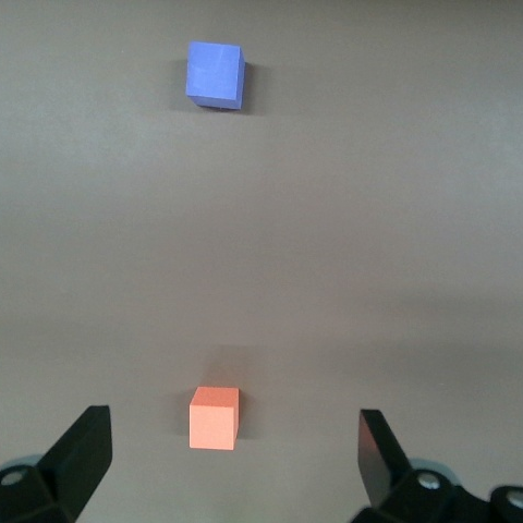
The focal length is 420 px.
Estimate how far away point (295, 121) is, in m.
0.550
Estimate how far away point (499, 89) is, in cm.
53.4
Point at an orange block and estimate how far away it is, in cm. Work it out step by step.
Pixel: (214, 409)
Opposite edges: (213, 448), (214, 387)
Span in pixels = sqrt((214 - 213)^2 + (448 - 387)^2) = 61 px
Real span: about 8.2 cm
Depth = focal length * real span / span in pixels = 420 * 8.2 / 61 = 56.5 cm
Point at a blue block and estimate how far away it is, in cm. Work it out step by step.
Pixel: (216, 64)
Opposite edges: (188, 73), (243, 77)
Span in pixels = sqrt((243 - 188)^2 + (77 - 73)^2) = 55 px
Real span: about 6.5 cm
Depth = focal length * real span / span in pixels = 420 * 6.5 / 55 = 49.6 cm
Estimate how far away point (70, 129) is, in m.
0.561
